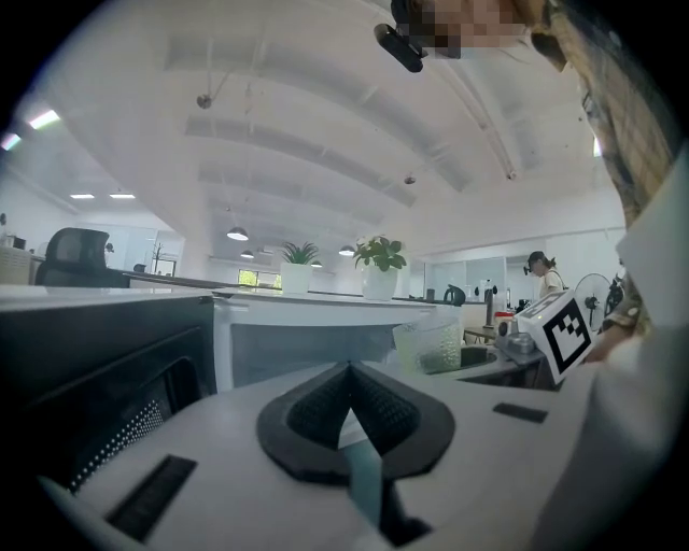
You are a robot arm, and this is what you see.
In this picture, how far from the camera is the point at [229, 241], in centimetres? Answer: 473.8
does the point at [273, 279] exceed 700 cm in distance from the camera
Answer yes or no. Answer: No
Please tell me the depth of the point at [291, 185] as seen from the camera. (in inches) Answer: 138.3
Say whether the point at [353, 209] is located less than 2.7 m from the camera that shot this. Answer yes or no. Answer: No
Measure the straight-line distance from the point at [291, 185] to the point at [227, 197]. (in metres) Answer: 1.848
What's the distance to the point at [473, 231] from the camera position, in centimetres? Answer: 286.9
